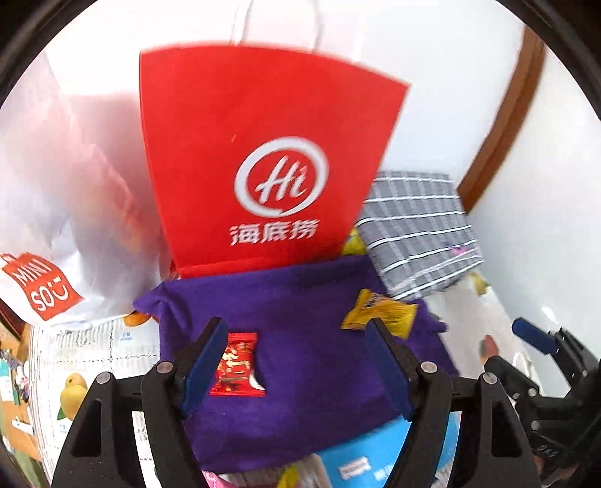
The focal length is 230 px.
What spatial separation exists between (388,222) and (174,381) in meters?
0.352

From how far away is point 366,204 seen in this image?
34.8 cm

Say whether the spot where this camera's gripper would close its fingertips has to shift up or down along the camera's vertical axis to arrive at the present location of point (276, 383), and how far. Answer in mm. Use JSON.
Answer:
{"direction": "down", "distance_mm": 96}

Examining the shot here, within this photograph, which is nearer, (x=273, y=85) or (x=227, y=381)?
(x=273, y=85)

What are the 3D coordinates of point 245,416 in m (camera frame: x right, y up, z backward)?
(-0.051, -0.156, -0.190)

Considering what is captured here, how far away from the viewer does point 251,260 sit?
0.268 metres

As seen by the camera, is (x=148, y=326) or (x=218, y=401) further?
(x=148, y=326)

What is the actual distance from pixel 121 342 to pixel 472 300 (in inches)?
23.11

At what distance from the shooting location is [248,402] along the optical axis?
201 millimetres

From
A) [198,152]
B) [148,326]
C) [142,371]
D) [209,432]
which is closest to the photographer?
[198,152]

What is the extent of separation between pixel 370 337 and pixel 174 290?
217 millimetres

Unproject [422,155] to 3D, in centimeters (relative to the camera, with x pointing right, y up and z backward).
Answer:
(25.6, 21.4, -38.4)

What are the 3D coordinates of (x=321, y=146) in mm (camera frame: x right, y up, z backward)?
(21, 98, -179)

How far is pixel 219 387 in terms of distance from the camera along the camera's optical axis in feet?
0.642

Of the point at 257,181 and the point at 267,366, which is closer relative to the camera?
the point at 257,181

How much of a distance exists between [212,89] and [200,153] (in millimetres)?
50

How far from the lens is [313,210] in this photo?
0.238m

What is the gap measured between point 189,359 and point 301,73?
0.181 meters

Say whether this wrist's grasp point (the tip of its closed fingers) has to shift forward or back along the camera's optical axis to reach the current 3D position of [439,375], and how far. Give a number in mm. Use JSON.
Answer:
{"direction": "back", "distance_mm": 66}

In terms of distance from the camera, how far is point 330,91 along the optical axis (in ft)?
0.464

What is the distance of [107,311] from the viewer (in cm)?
19.1

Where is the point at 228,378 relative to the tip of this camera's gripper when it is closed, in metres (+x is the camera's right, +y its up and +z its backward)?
(-0.066, -0.081, -0.068)

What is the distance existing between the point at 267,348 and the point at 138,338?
0.519ft

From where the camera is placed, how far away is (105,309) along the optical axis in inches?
7.38

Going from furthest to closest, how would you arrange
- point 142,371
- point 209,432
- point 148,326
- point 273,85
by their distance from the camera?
1. point 148,326
2. point 142,371
3. point 209,432
4. point 273,85

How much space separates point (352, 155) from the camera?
0.198 m

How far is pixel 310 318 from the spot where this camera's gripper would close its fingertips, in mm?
155
